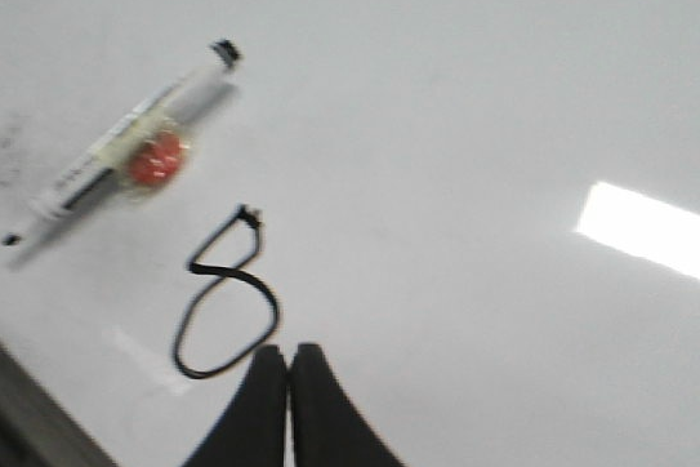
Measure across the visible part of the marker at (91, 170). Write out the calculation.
True span ≈ 14.7 cm
Edge pixels: (2, 244), (237, 52)
Apparent span = √((237 - 2)² + (244 - 52)²) = 303 px
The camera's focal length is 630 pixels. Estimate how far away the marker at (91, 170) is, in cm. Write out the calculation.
Depth = focal length · true span / apparent span = 630 · 14.7 / 303 = 30.6 cm
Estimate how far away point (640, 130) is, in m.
0.234
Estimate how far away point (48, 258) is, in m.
0.307
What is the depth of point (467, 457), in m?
0.208
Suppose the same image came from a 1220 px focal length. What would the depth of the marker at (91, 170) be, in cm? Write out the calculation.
Depth = focal length · true span / apparent span = 1220 · 14.7 / 303 = 59.2 cm
